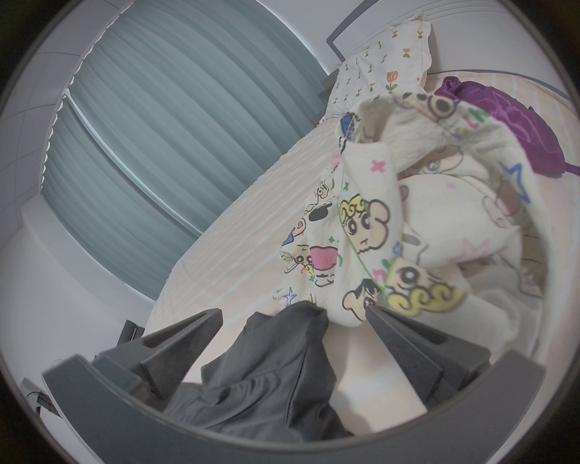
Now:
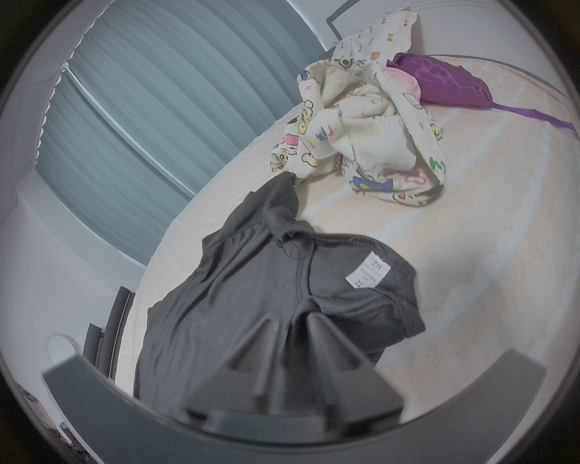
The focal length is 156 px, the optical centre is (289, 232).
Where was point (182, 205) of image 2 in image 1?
[187, 242]
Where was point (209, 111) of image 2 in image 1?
[211, 146]
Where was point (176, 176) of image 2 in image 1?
[179, 213]
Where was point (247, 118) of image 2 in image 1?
[251, 152]
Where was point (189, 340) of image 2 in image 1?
out of view
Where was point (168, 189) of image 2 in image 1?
[172, 226]
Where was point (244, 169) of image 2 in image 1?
[248, 225]
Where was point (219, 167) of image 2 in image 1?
[223, 204]
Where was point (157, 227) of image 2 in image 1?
[162, 263]
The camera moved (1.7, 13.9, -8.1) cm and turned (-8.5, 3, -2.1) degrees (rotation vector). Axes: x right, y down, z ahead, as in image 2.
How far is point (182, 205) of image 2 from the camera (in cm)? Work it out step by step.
Match in image 1: (187, 242)
Lens distortion: too large to triangulate
Depth ≈ 146.1 cm
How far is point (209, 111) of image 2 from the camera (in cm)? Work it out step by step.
Match in image 1: (211, 146)
Lens distortion: too large to triangulate
Depth ≈ 100.3 cm
